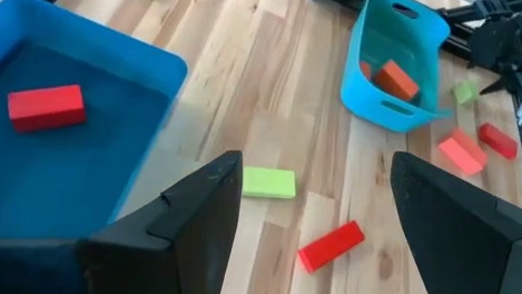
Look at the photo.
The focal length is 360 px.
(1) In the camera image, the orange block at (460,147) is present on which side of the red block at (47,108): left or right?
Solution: Right
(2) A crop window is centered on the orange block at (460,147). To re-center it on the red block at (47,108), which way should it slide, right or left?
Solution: Left
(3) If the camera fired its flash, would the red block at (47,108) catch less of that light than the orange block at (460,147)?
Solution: No
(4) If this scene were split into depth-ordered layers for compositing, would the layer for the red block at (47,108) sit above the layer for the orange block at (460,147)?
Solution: Yes
